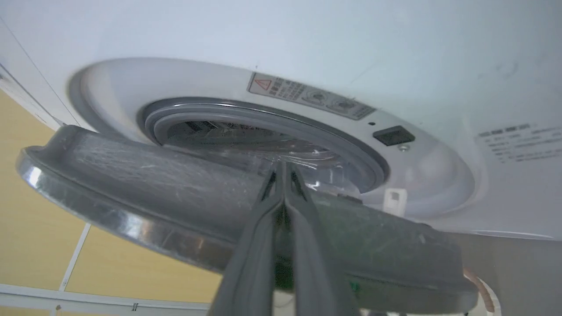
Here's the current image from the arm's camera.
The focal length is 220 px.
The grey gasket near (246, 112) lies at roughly 177 millimetres from the camera.
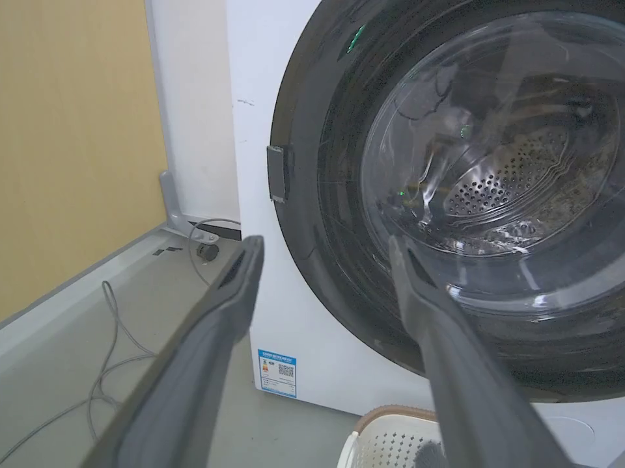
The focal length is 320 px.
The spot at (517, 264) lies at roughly 381 millimetres from the camera.
